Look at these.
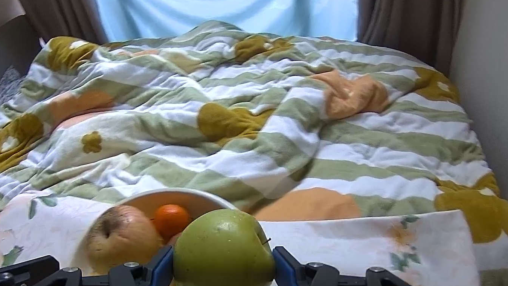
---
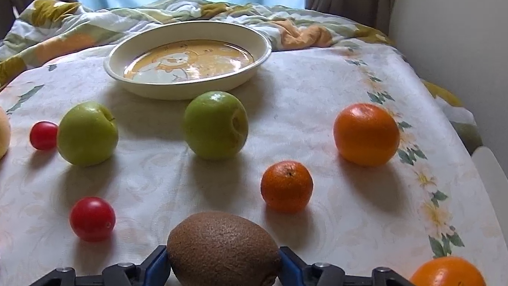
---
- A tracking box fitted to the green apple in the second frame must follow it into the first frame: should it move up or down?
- down
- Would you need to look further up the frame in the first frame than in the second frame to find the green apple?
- no
